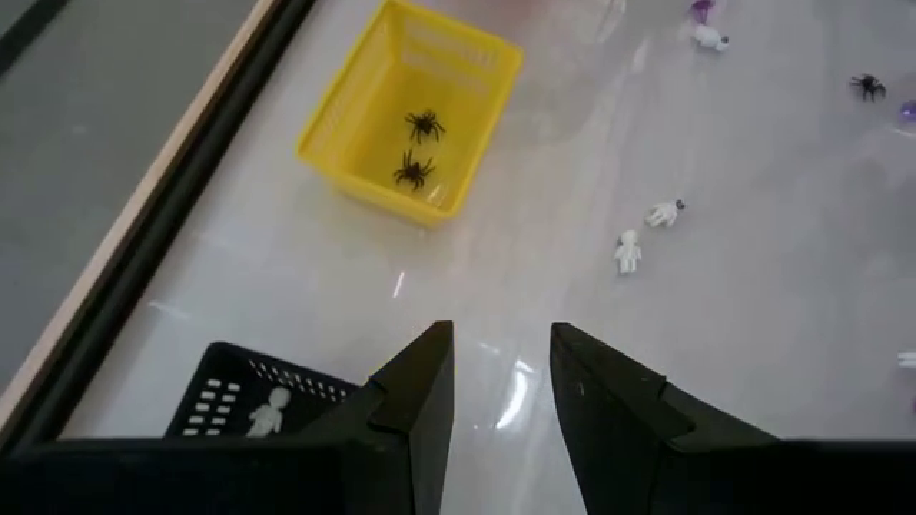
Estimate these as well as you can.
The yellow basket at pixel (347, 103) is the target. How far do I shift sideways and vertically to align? Shift it 9.4 cm left and 4.9 cm up.
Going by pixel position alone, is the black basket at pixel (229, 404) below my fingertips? Yes.
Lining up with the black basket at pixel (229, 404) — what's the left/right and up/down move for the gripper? Adjust 15.3 cm left and 12.3 cm down.
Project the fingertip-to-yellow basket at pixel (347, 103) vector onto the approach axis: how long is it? Around 25.6 cm to go.
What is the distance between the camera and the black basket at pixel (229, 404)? The camera is 28.2 cm from the black basket at pixel (229, 404).
